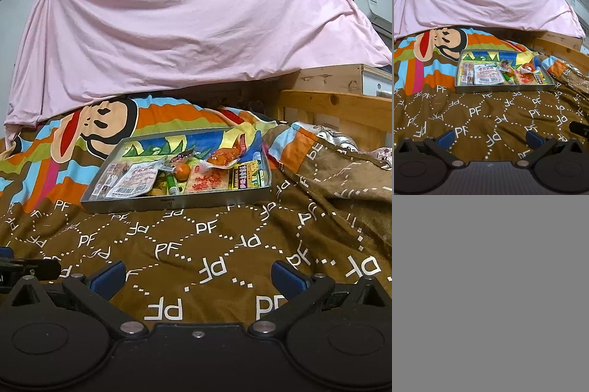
### the camera and the metal tray seen at column 504, row 88 less than 80 centimetres apart? Write 1 for yes and 0 for no.
1

### Which sits in front relative to the camera, the surface at column 414, row 166 or the white packet seen at column 488, row 73?
The closer one is the surface at column 414, row 166.

### Could you tell me how far apart the white packet seen at column 488, row 73 and the surface at column 445, row 61 really are?
My estimate is 18.3 centimetres.

### In this picture, how far from the camera is the surface at column 513, row 127?
Maybe 22.2 centimetres.

### In this picture, how far from the camera is the surface at column 495, row 153?
Approximately 17.2 centimetres.

### What is the distance between the camera and the surface at column 563, row 68?
About 39.4 centimetres.

